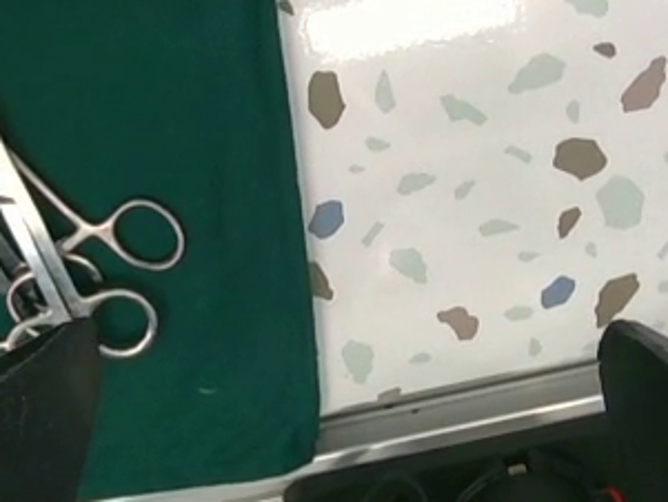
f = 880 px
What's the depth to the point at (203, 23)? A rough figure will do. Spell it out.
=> Twenty-eight centimetres
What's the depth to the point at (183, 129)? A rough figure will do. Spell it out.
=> Twenty-nine centimetres
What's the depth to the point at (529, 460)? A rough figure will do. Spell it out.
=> Thirty-eight centimetres
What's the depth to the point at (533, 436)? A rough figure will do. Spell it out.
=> Thirty-seven centimetres
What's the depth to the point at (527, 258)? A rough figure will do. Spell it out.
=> Thirty-four centimetres
